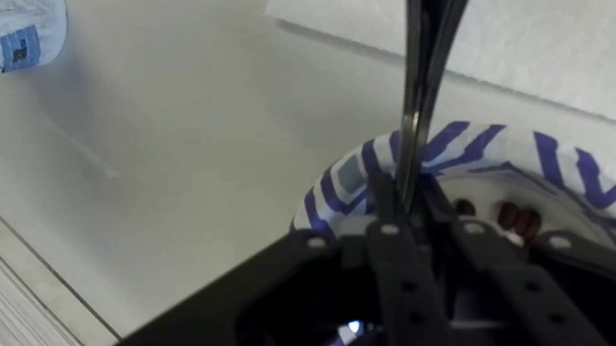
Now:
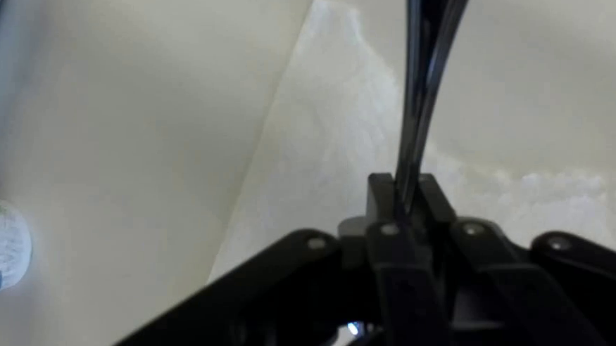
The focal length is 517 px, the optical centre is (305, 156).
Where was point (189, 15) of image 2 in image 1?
out of view
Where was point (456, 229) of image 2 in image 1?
on the gripper
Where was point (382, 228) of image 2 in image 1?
on the gripper
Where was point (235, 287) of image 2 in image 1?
on the gripper
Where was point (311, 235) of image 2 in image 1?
on the gripper
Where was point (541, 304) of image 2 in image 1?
on the gripper
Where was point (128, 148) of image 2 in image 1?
out of view
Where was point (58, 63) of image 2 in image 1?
out of view
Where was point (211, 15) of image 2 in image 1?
out of view
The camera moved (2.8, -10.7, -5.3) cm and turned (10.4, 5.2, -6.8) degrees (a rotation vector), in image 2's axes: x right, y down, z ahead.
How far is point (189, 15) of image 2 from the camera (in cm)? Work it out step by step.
Match in image 1: out of view, so can't triangulate
Estimated depth ≈ 27.9 cm
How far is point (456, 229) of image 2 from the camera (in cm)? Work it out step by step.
Match in image 1: it moves with the camera, so can't triangulate
Estimated depth ≈ 12.9 cm
